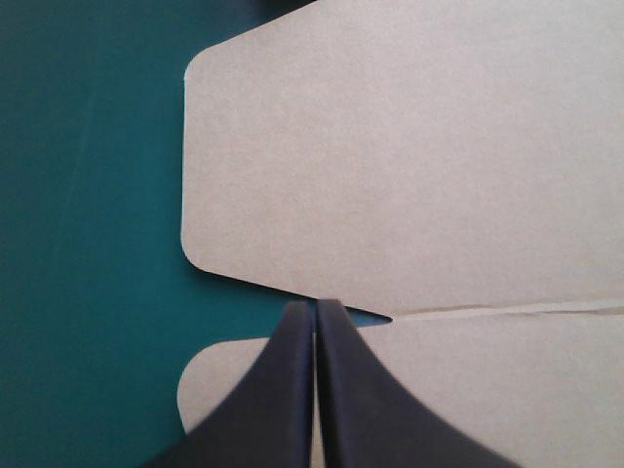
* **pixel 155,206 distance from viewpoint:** 0.238 m
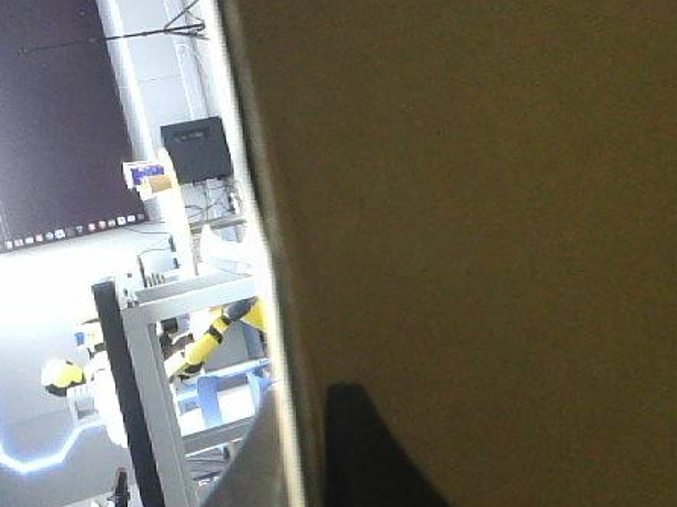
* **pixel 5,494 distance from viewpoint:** 4.621 m
